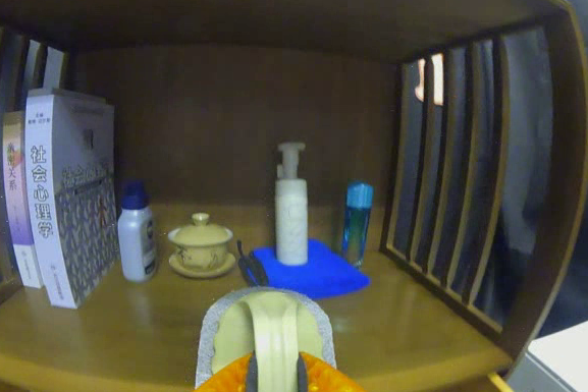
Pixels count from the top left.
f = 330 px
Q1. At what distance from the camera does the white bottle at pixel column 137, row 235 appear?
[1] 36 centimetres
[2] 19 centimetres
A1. [1] 36 centimetres

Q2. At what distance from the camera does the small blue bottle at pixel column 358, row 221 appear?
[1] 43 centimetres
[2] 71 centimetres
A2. [1] 43 centimetres

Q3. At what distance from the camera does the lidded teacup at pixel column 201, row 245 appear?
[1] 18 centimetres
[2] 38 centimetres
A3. [2] 38 centimetres

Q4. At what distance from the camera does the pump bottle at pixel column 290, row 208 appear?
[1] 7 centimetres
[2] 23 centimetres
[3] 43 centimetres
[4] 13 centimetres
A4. [3] 43 centimetres

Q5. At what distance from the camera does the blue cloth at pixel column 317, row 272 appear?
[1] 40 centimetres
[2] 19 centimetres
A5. [1] 40 centimetres

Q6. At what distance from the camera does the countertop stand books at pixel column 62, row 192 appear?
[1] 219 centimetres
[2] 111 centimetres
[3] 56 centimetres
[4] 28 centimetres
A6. [4] 28 centimetres

